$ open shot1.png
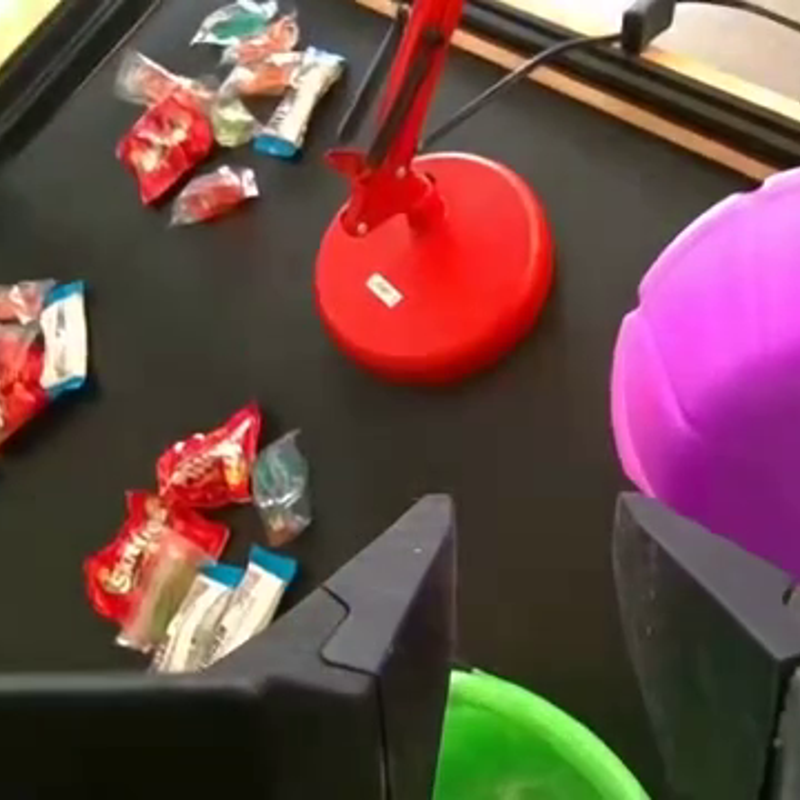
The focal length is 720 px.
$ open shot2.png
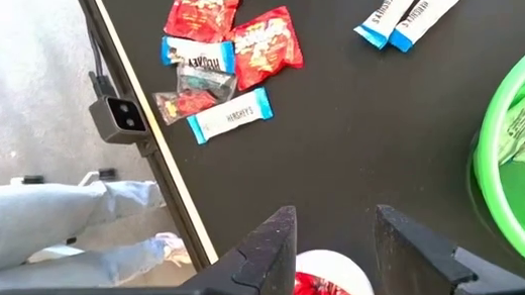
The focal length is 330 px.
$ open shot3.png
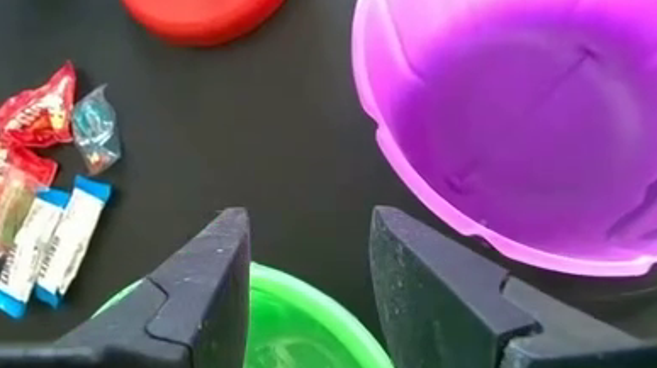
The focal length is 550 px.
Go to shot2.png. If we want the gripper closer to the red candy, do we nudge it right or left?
left
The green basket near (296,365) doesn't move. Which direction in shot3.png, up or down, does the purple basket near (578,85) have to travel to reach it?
down
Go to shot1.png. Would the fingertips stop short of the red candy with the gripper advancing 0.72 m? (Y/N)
N
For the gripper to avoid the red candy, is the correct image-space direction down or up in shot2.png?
down
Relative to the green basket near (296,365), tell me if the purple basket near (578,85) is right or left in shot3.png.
right
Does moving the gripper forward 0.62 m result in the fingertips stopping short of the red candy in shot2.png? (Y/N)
N
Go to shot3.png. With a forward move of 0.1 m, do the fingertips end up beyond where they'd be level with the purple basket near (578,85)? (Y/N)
N
